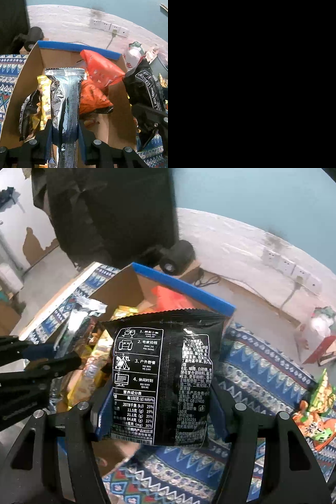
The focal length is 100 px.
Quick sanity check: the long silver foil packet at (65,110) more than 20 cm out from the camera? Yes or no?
no
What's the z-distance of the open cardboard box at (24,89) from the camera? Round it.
20 cm
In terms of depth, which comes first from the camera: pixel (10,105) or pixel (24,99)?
pixel (10,105)
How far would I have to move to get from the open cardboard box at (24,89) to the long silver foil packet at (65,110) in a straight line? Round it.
15 cm
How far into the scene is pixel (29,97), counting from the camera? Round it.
18 cm
